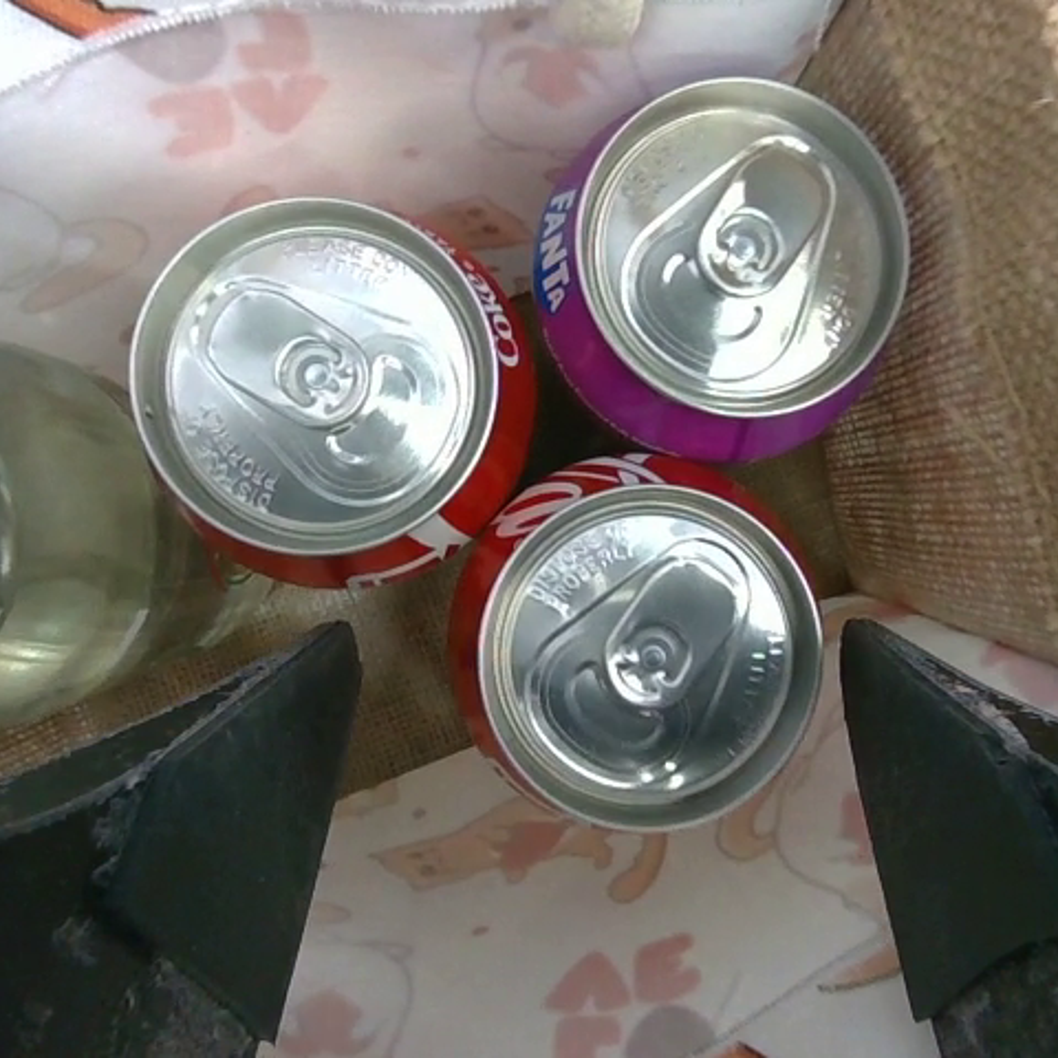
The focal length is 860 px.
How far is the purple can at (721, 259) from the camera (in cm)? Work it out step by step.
Physical size ≈ 6.1 cm
Endpoints: (644, 447), (793, 88)
Apparent size = √((793 - 644)² + (447 - 88)²) = 389 px
Depth = focal length · physical size / apparent size = 860 · 6.1 / 389 = 13.5 cm
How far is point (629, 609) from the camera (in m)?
0.13
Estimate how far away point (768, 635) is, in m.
0.13
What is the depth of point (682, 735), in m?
0.13
